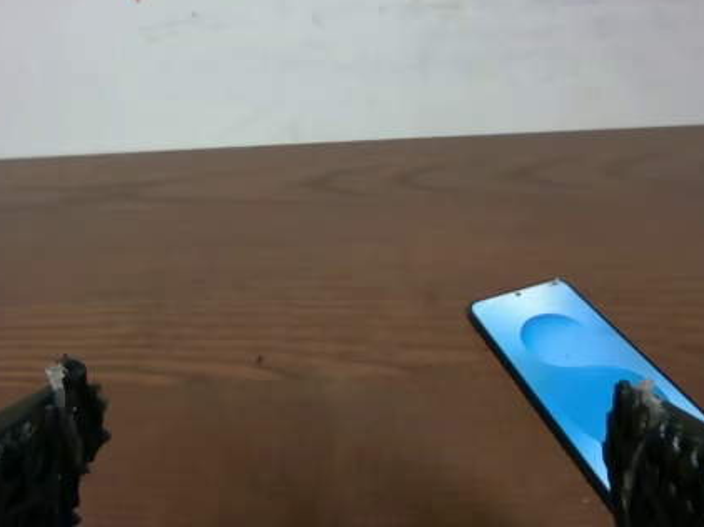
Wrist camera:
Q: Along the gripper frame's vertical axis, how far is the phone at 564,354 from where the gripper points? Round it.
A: down by 13 centimetres
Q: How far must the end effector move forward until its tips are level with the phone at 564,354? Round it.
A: 18 centimetres
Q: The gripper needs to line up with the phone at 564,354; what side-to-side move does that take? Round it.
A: right by 12 centimetres
